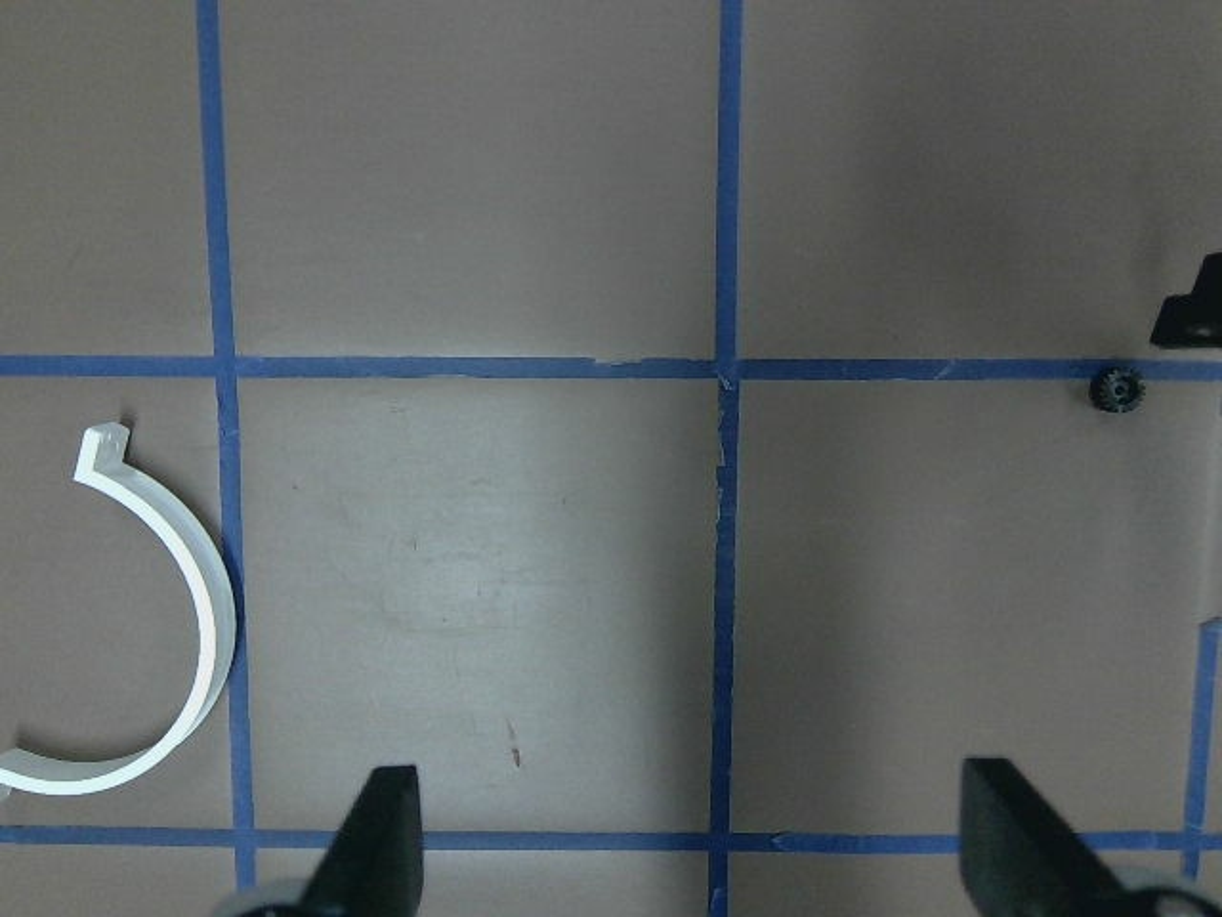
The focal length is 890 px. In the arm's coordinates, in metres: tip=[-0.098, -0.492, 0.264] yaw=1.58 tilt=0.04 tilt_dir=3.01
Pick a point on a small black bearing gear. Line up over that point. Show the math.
Small black bearing gear: at (1117, 390)
Going straight down, the gripper lands at: (643, 540)
Offset right in the picture ~ 0.226 m
Offset up in the picture ~ 0.068 m
Picture right, in the arm's axes = (cos(yaw), sin(yaw)) = (cos(1.58), sin(1.58)) = (-0.009, 1.000)
Picture up, in the arm's axes = (-sin(yaw), cos(yaw)) = (-1.000, -0.009)
Move = offset right * picture right + offset up * picture up = 0.226 * (-0.009, 1.000) + 0.068 * (-1.000, -0.009) = (-0.070, 0.225) m
Goal = tip + move = (-0.098, -0.492) + (-0.070, 0.225) = (-0.168, -0.267) m
Length of the move = sqrt((-0.070)**2 + 0.225**2) = 0.236 m
Lined up before moving (within 0.02 m)? 0.236 >= 0.02, so no
